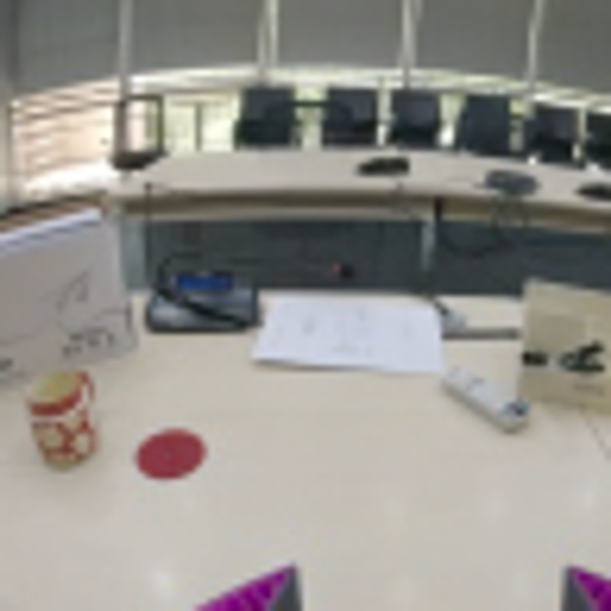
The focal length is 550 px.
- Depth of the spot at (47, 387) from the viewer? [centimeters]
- 63.1cm.
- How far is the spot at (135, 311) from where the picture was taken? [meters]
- 1.030m.
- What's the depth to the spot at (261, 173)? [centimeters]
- 225.9cm.
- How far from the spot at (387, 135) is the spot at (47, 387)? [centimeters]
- 484.4cm.
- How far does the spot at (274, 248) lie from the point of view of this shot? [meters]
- 3.514m.
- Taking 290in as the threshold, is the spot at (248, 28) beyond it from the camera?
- No.
